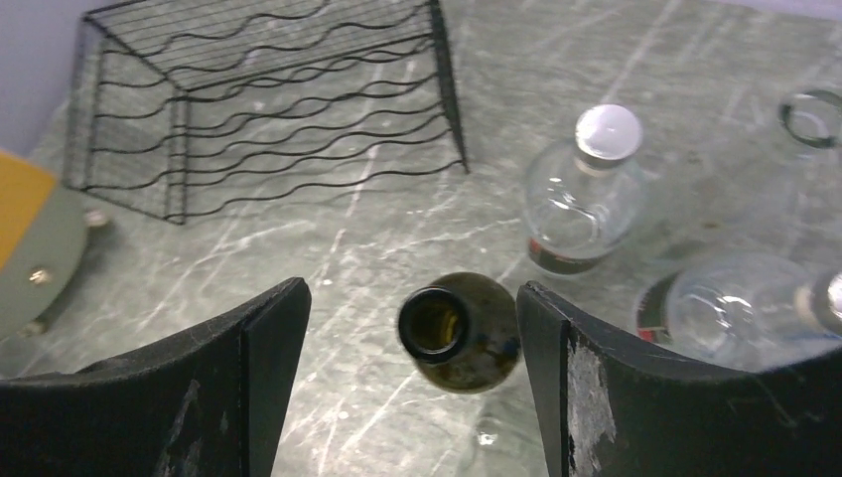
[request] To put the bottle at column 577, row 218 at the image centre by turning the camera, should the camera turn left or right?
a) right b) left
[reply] a)
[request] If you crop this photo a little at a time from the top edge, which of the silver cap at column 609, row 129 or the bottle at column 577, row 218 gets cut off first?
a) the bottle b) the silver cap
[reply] b)
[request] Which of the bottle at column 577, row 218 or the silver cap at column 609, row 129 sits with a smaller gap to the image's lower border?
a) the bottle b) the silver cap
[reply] a)
